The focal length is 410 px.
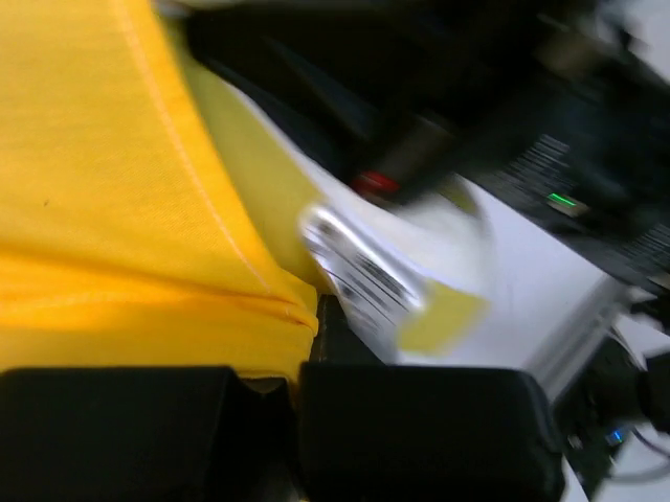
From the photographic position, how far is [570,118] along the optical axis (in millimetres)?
117

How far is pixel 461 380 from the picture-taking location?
34 mm

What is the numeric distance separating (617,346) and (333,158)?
1.871ft

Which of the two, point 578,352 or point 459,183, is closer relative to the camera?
point 459,183

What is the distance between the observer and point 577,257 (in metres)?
0.588

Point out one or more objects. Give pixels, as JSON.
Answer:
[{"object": "pillowcase hem", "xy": [105, 208]}, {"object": "white tag", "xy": [362, 278]}]

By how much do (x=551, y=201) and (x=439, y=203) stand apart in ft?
0.125

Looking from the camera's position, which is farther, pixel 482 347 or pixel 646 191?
pixel 482 347

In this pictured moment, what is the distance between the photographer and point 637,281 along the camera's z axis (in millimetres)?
163

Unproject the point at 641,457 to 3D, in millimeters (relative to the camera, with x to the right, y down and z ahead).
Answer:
(382, 253, 508)

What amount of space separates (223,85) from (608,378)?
0.554m

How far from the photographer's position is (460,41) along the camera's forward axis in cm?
10.8

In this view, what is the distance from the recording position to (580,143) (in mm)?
123

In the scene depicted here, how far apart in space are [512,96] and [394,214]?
0.055 metres

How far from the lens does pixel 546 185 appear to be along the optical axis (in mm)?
136

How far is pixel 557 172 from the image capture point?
130 millimetres

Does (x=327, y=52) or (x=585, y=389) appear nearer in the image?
(x=327, y=52)

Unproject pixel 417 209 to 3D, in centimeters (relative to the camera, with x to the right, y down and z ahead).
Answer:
(2.9, -1.6, 14.7)
